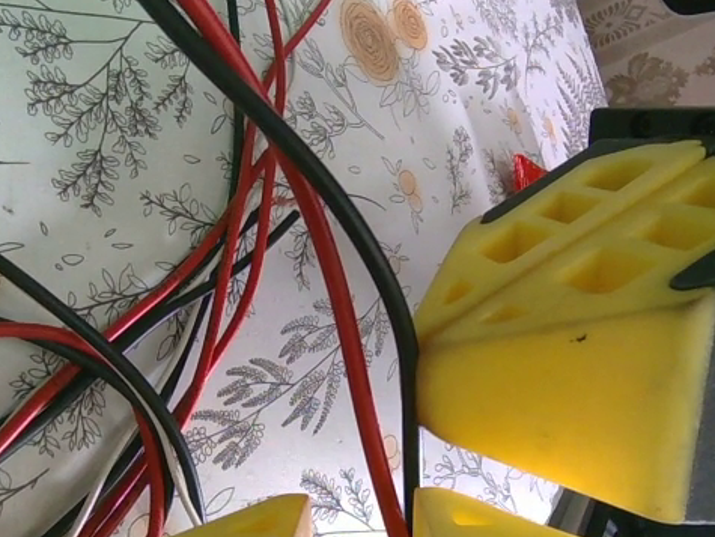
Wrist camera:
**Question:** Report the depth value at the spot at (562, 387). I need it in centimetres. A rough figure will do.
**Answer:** Roughly 8 cm.

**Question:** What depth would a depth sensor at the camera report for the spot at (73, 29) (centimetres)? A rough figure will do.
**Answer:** The camera is 16 cm from the spot at (73, 29).

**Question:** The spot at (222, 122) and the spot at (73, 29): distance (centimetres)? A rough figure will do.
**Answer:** It comes to 5 cm.

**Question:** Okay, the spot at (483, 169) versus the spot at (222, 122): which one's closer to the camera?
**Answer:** The closer one is the spot at (222, 122).

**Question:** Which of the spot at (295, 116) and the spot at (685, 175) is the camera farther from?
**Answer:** The spot at (295, 116).

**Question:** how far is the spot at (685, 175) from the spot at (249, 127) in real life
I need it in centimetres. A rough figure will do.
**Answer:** Just about 13 cm.

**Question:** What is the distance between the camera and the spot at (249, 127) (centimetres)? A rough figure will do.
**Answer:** The spot at (249, 127) sits about 19 cm away.

